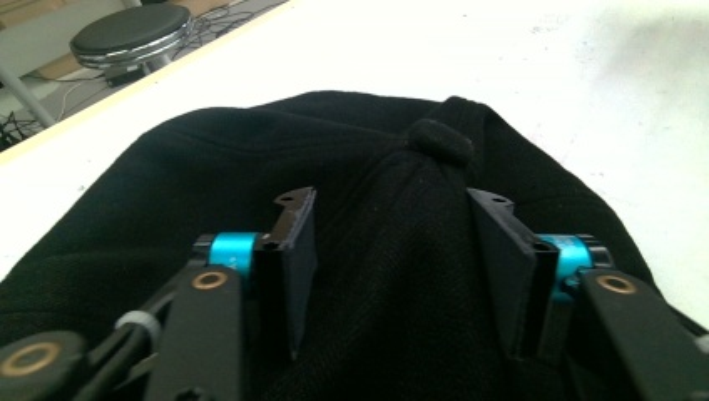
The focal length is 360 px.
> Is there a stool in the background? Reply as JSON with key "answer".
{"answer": "yes"}
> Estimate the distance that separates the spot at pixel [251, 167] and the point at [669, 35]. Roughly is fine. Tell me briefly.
36 cm or so.
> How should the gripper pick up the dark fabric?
Pinch a raised fold gently between the jaws and lift slowly so it doesn't snag or slip.
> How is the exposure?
The tabletop is bright and nearly washed out at the upper right, while the darkest areas show little detail.
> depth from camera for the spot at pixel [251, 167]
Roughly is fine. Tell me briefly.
Maybe 18 cm.
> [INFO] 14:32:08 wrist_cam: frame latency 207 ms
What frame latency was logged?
207 ms
